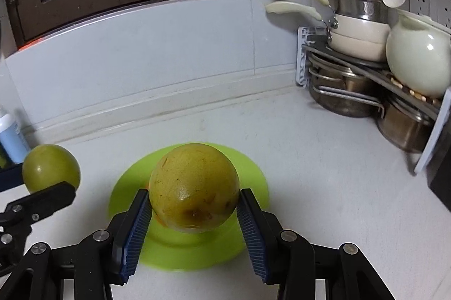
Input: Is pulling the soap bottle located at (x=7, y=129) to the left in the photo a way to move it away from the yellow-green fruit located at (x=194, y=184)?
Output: yes
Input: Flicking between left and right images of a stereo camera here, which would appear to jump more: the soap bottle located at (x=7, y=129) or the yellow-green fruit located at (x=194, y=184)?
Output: the yellow-green fruit
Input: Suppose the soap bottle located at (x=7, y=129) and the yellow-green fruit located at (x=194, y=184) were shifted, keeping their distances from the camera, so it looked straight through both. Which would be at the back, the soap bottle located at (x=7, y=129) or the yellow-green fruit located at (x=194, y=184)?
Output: the soap bottle
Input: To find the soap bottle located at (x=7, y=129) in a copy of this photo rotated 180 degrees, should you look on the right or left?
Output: right
